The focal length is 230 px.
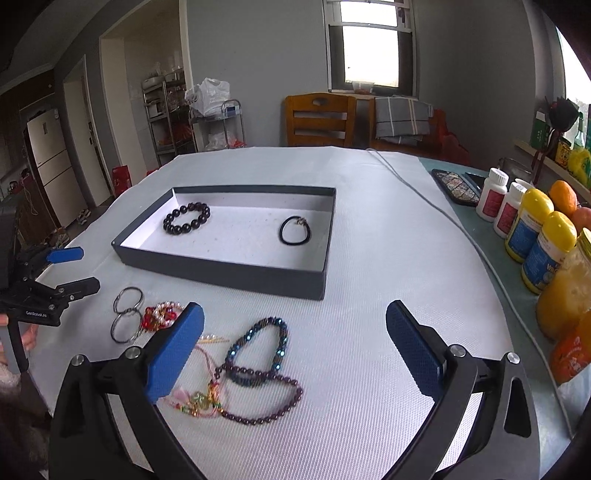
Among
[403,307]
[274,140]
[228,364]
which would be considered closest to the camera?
[403,307]

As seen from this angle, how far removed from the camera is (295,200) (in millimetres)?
343

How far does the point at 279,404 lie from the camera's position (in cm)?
14.1

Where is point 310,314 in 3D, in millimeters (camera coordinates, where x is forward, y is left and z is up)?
(208, -17, -69)

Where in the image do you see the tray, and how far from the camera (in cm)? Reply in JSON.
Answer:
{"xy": [228, 274], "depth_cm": 22.0}

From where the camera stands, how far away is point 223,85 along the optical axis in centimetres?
102.9

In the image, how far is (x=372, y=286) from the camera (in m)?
0.23

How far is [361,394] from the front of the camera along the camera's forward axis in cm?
14.2

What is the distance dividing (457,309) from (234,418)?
0.775 ft

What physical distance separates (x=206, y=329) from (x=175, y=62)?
10.247ft

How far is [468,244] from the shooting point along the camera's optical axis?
0.26 metres

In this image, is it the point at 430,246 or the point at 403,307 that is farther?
the point at 430,246

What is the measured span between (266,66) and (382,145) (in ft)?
2.73

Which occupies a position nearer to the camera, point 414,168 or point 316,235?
point 316,235

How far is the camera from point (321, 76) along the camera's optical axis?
3.508 ft

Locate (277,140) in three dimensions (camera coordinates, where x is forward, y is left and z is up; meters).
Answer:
(1.364, 0.098, 0.654)

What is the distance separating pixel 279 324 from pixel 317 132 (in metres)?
1.27

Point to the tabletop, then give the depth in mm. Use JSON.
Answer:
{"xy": [369, 332], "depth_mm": 186}

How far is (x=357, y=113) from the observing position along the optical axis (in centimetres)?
105.9
